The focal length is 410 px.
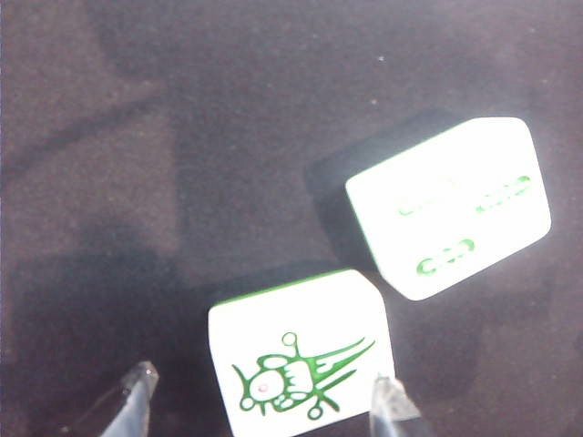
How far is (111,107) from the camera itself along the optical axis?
0.100 metres

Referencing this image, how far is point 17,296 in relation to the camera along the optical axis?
0.342 feet

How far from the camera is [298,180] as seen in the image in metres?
0.114

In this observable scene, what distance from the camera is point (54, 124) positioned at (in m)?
0.098

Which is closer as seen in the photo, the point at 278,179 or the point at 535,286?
the point at 278,179

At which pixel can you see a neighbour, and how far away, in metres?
(450, 204), 0.102 metres

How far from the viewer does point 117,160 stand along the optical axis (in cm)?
10.3

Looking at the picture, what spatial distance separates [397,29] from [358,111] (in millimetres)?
24

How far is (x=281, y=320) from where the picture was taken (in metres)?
0.100

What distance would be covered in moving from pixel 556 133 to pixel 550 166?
0.034ft

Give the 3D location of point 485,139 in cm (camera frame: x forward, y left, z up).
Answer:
(10.1, -4.6, 2.0)

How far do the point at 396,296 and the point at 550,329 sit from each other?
0.063 m

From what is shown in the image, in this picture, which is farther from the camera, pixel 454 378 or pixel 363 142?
pixel 454 378

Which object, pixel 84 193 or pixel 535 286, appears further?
pixel 535 286

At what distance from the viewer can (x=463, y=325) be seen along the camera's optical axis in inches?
5.42

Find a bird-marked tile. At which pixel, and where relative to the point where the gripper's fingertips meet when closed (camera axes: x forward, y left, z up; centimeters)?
(301, 363), offset (0.7, -1.0, 0.2)

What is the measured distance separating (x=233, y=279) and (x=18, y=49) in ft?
0.245

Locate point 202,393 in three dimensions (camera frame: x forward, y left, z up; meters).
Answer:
(0.122, 0.028, -0.051)

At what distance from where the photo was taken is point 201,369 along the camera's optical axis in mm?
120
